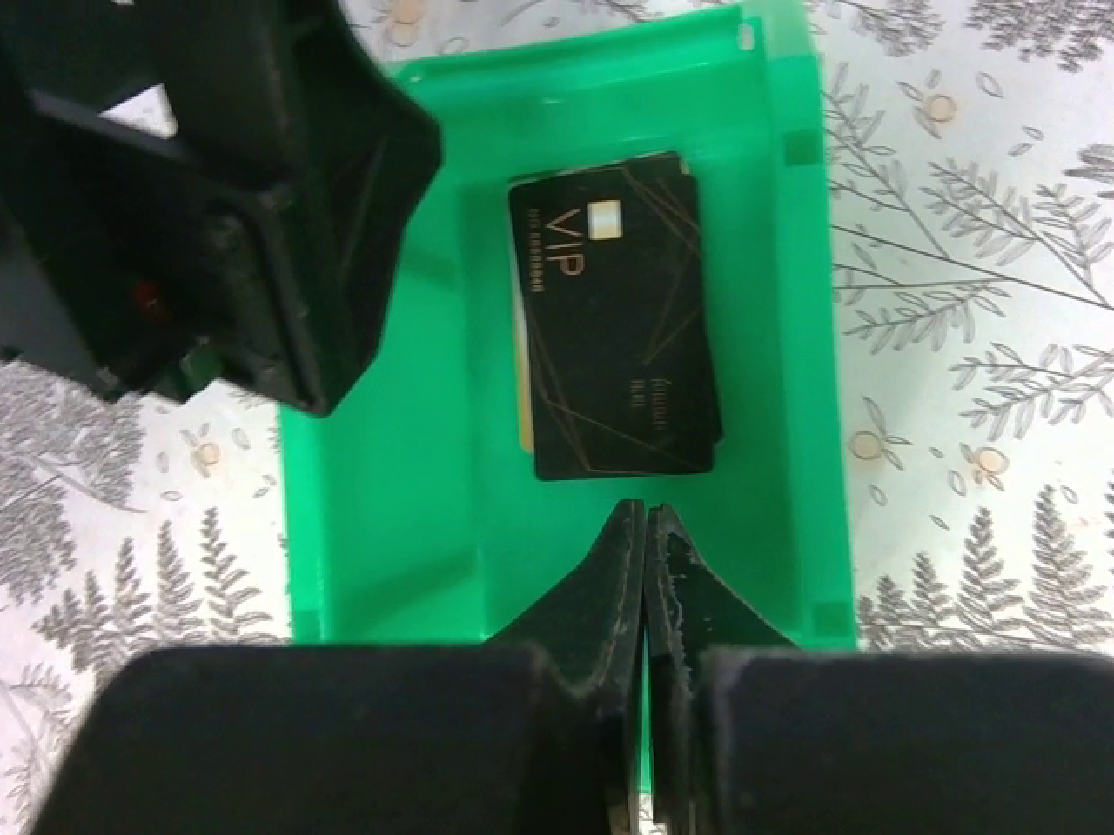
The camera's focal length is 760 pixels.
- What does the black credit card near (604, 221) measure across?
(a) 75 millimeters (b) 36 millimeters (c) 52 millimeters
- c
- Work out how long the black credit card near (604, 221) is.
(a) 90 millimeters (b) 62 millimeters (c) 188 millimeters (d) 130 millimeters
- a
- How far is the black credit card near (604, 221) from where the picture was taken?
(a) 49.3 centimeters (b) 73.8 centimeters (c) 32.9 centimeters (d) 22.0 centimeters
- d
